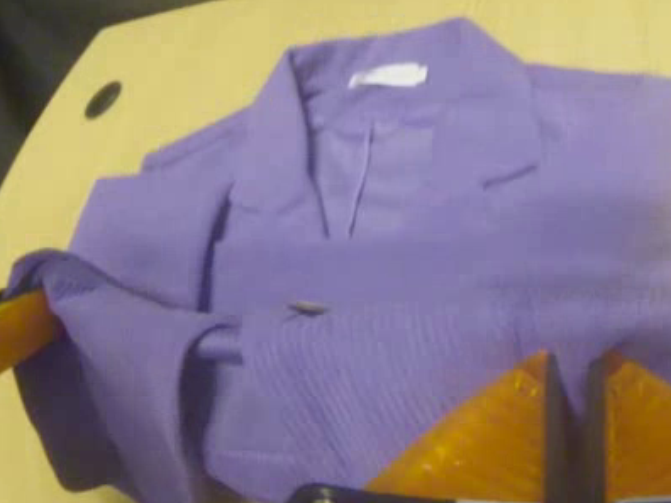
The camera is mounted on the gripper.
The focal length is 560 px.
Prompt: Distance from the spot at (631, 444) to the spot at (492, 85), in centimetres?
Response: Approximately 25.2 cm

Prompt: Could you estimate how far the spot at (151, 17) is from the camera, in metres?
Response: Approximately 0.602 m

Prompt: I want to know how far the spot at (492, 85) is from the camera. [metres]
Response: Approximately 0.289 m

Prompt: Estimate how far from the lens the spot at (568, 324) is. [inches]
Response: Approximately 5.8 in

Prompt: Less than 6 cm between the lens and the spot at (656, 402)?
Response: No

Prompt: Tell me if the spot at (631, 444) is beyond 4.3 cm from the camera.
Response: Yes

